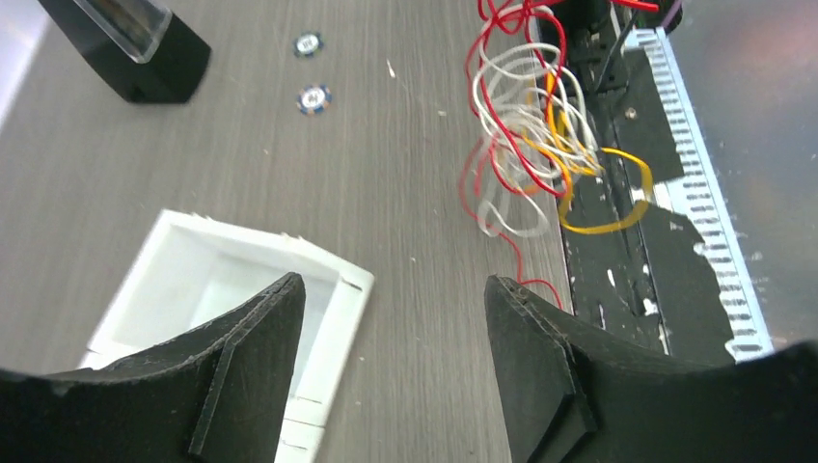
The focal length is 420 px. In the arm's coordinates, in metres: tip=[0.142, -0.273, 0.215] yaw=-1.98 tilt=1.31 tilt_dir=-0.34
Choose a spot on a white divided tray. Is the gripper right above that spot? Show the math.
White divided tray: pixel (208, 260)
Going straight down, the gripper lands at: (462, 361)
Error right in the picture ≈ -0.237 m
Error up in the picture ≈ 0.098 m
Picture right, in the arm's axes = (cos(yaw), sin(yaw)) = (cos(-1.98), sin(-1.98)) = (-0.398, -0.917)
Picture up, in the arm's axes = (-sin(yaw), cos(yaw)) = (0.917, -0.398)
Move = error right × picture right + error up × picture up = -0.237 × (-0.398, -0.917) + 0.098 × (0.917, -0.398) = (0.184, 0.178) m
Goal = tip + move = (0.142, -0.273) + (0.184, 0.178) = (0.326, -0.095) m
Distance to move = √(0.184² + 0.178²) = 0.256 m
Lined up (within 0.02 m)? 0.256 ≥ 0.02, so no
